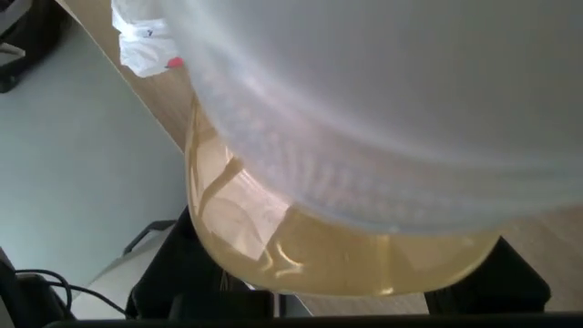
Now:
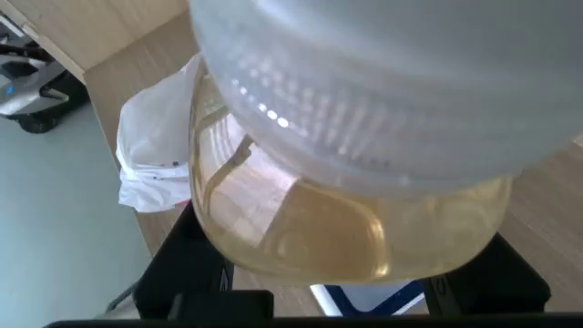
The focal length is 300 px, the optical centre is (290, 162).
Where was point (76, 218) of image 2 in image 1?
[63, 166]
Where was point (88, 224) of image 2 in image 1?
[76, 170]
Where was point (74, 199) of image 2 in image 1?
[56, 150]
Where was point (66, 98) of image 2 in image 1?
[23, 53]
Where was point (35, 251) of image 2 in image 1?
[29, 200]
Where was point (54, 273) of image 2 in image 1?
[53, 217]
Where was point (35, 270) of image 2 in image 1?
[34, 216]
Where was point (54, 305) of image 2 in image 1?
[60, 243]
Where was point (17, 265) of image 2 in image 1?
[15, 215]
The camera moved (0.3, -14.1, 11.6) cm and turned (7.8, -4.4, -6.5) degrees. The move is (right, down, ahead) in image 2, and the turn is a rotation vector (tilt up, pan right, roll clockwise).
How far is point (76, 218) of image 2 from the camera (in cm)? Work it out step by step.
Match in image 1: (63, 166)
Lens distortion: small
Without the rotation = (63, 166) rotated by (-7.8, 4.4, 6.5) degrees = (95, 182)
Parallax in y = 182 − 218 = -36 px
Pixels from centre = 182 − 162 = 20 px
Depth = (focal length × move down − pixels from centre × move ahead) ÷ parallax = (300 × (-14.1) − 20 × 11.6) ÷ (-36) = (-4230 − 232) ÷ (-36) = -4462 ÷ (-36) = 123.9 cm
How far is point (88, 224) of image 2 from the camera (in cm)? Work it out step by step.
Match in image 1: (76, 170)
Lens distortion: small
Without the rotation = (76, 170) rotated by (-7.8, 4.4, 6.5) degrees = (106, 188)
Parallax in y = 188 − 224 = -36 px
Pixels from centre = 188 − 162 = 26 px
Depth = (focal length × move down − pixels from centre × move ahead) ÷ parallax = (300 × (-14.1) − 26 × 11.6) ÷ (-36) = (-4230 − 301.6) ÷ (-36) = -4531.6 ÷ (-36) = 125.9 cm
